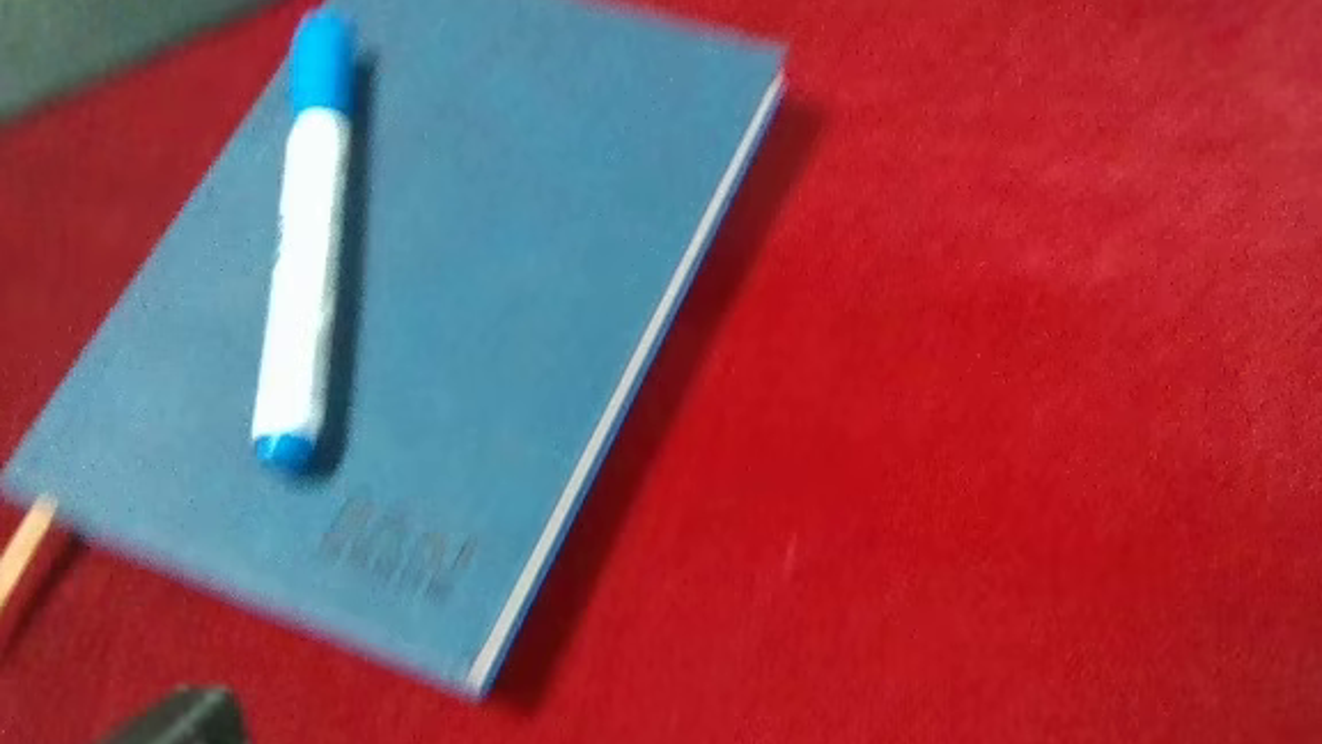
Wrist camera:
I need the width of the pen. 1.7 centimeters
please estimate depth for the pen 41.9 centimeters
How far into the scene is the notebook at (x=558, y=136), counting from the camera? 43.5 centimeters
